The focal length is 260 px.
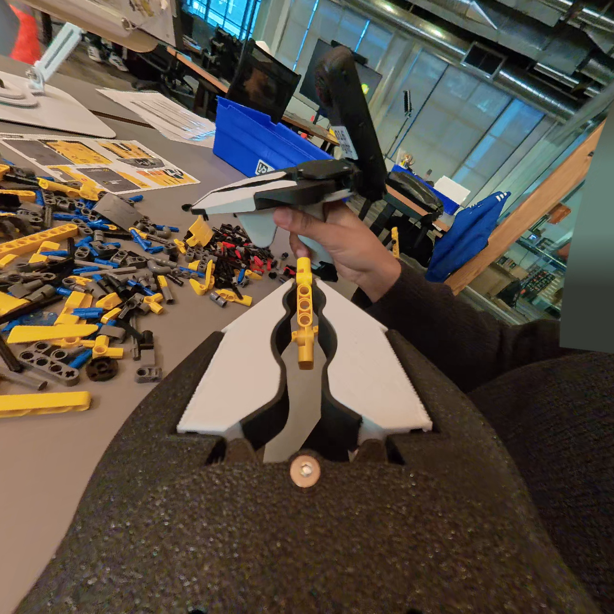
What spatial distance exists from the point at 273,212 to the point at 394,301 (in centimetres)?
16.0

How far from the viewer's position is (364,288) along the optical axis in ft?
0.960

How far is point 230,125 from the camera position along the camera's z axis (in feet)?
1.715

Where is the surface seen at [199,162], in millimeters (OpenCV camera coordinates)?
(-207, -277, 496)

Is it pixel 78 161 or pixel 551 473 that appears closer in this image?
pixel 551 473

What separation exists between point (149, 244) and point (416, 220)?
163.8cm

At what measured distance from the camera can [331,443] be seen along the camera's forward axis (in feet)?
0.693

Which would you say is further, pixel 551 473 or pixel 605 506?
pixel 551 473

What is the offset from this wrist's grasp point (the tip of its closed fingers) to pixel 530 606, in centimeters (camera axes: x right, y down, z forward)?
(3.2, 5.8, -11.6)

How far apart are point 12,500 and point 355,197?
466.6cm

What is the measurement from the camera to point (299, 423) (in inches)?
7.89

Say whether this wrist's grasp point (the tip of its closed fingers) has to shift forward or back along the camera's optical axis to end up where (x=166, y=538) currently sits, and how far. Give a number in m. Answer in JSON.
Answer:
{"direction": "back", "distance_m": 0.110}

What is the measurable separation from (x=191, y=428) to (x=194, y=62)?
2902 millimetres

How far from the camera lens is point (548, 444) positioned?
0.592 feet

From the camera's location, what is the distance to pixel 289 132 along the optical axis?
26.70 inches

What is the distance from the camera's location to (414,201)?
157.5cm

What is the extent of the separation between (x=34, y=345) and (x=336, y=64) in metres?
0.280

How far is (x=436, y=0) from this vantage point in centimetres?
378.5

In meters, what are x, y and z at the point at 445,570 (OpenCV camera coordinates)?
(0.022, 0.041, 0.040)

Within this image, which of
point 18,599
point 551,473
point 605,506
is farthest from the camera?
point 551,473

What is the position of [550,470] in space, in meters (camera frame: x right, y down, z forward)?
(0.159, 0.107, 0.169)

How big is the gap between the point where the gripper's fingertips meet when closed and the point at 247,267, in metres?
0.176

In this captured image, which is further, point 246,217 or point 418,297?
point 418,297

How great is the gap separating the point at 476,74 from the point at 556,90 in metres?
1.356

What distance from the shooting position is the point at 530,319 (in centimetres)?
409.4

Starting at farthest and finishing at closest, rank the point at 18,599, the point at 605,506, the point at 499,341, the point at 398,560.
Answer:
the point at 499,341
the point at 605,506
the point at 18,599
the point at 398,560

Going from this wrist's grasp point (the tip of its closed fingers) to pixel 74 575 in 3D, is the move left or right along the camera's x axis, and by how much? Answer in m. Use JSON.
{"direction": "left", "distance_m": 0.038}
